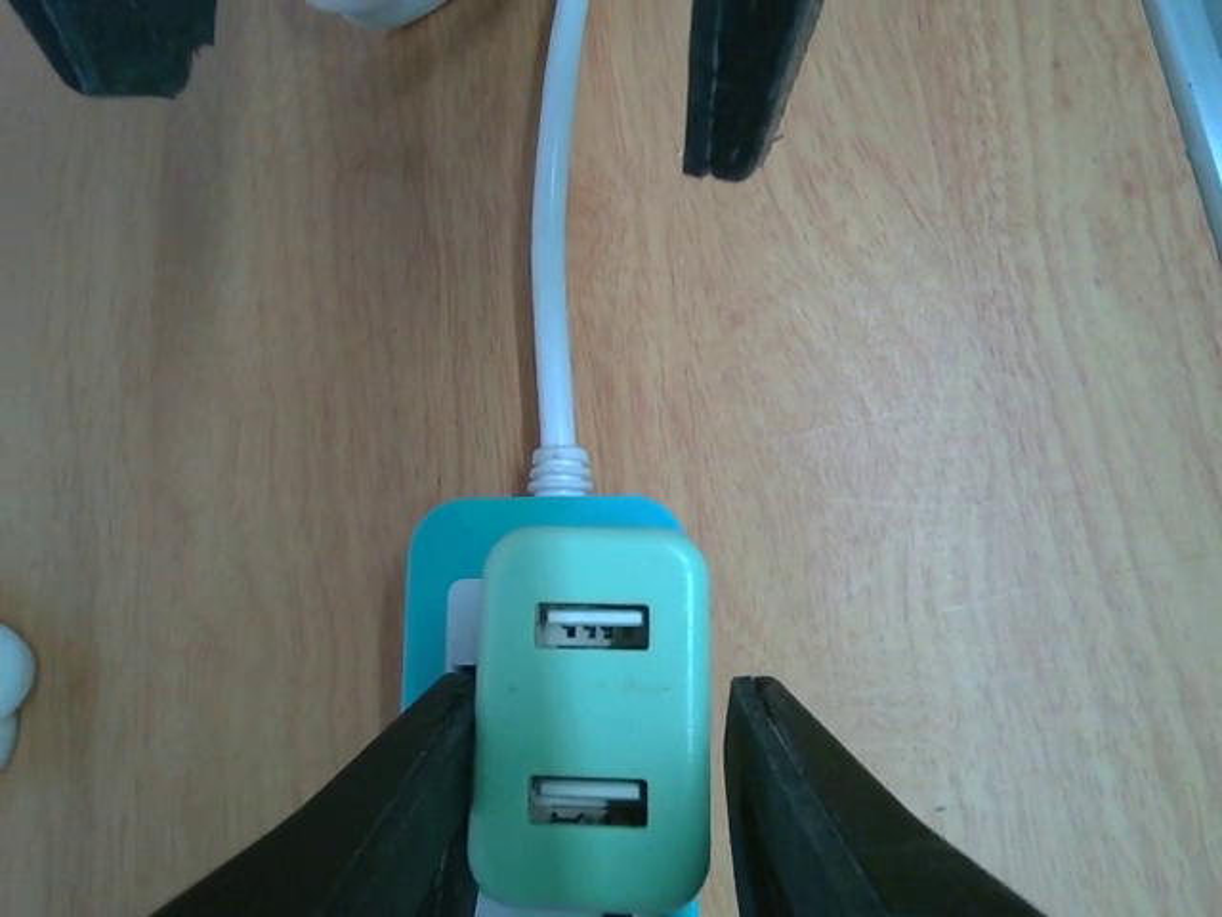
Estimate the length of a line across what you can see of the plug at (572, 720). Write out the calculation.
Actual span ≈ 2.5 cm
Opposite edges: (476, 720), (709, 720)
Apparent span = 709 − 476 = 233 px
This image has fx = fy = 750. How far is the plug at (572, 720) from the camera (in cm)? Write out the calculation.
Depth = focal length × actual span ÷ apparent span = 750 × 2.5 ÷ 233 = 8.0 cm
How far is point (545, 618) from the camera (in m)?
0.08
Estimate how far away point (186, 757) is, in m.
0.15
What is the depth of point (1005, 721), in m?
0.15
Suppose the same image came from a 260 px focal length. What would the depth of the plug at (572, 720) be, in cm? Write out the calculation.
Depth = focal length × actual span ÷ apparent span = 260 × 2.5 ÷ 233 = 2.8 cm
